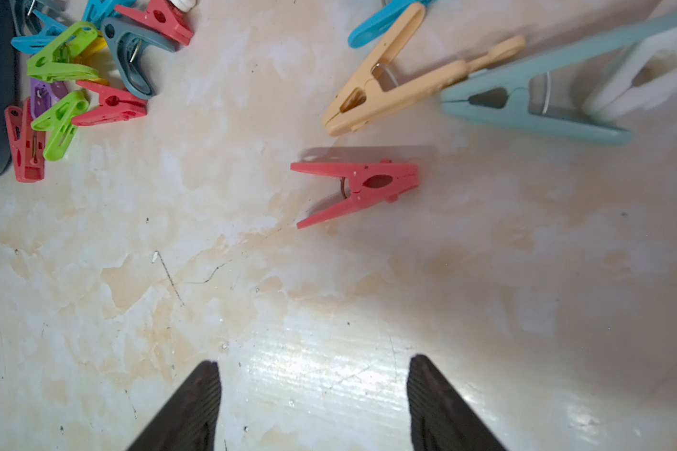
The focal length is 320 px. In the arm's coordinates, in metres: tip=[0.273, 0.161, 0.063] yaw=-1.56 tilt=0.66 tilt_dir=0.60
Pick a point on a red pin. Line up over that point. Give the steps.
Red pin: at (357, 184)
Where the gripper would land: (367, 326)
Offset right in the picture ≈ 0.000 m
Offset up in the picture ≈ 0.059 m
Picture right, in the arm's axes = (cos(yaw), sin(yaw)) = (cos(-1.56), sin(-1.56)) = (0.011, -1.000)
Picture up, in the arm's axes = (-sin(yaw), cos(yaw)) = (1.000, 0.011)
Move = offset right · picture right + offset up · picture up = 0.000 · (0.011, -1.000) + 0.059 · (1.000, 0.011) = (0.059, 0.001) m
New position = tip + move = (0.273, 0.161) + (0.059, 0.001) = (0.332, 0.162) m
Length of the move = √(0.059² + 0.001²) = 0.059 m
Lined up before the move (within 0.02 m)? 0.059 ≥ 0.02, so no
